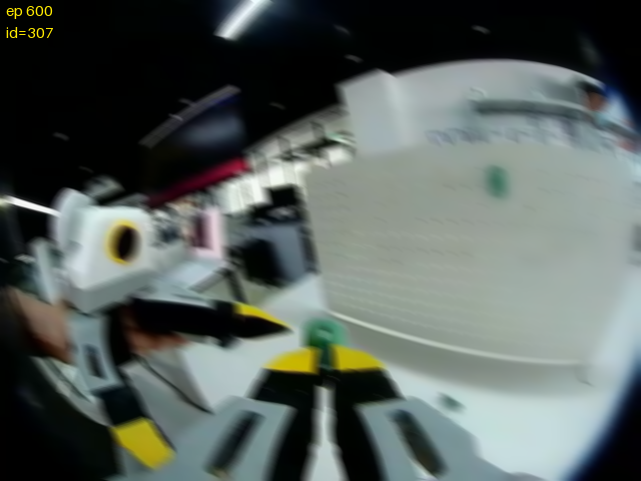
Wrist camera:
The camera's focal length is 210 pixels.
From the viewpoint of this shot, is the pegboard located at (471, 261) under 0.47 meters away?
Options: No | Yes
Yes
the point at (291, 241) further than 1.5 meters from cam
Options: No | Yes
Yes
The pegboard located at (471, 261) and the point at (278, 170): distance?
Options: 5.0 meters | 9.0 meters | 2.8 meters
5.0 meters
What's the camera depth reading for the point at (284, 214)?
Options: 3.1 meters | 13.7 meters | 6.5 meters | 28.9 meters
3.1 meters
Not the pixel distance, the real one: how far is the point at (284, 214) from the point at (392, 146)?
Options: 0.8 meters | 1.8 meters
1.8 meters
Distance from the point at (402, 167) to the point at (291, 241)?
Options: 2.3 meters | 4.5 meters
2.3 meters
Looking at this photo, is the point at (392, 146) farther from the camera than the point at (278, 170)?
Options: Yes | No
No
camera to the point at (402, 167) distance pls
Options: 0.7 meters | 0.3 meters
0.3 meters
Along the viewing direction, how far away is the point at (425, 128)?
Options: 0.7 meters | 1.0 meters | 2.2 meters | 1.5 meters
2.2 meters
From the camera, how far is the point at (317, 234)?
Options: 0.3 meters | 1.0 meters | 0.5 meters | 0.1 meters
0.5 meters
